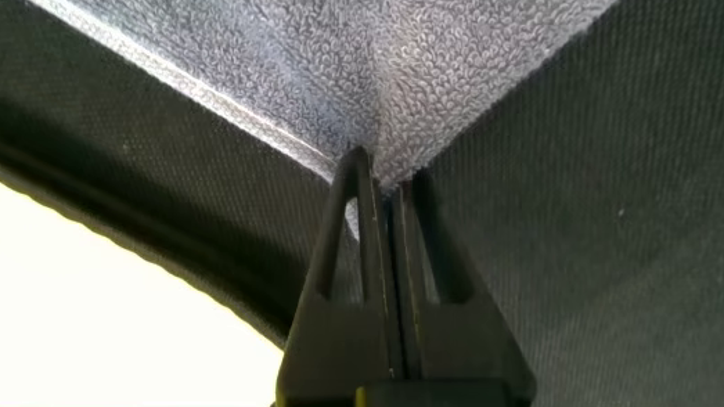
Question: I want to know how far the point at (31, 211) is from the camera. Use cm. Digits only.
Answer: 13.1

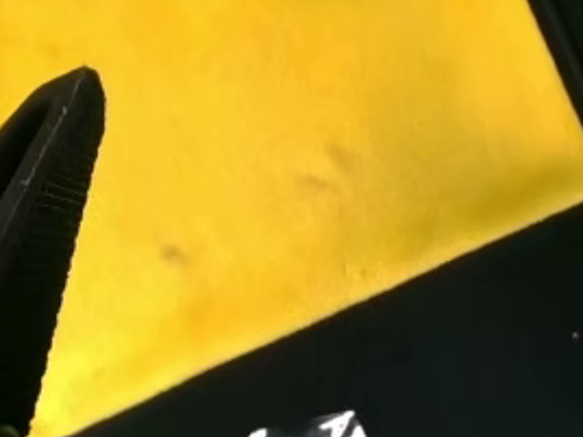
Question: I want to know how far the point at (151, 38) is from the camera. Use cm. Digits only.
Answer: 28.3

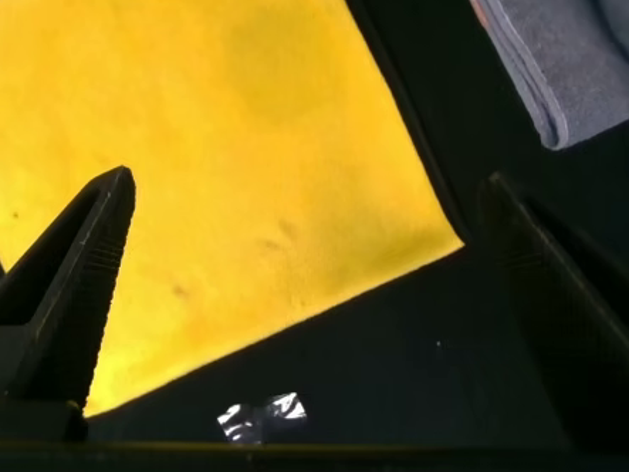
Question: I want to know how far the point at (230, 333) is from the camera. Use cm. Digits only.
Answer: 30.1

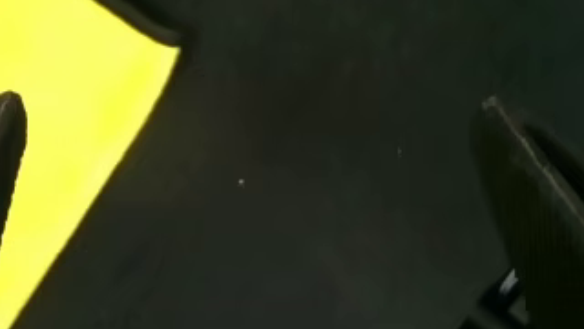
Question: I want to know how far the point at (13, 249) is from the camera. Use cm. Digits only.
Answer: 27.3

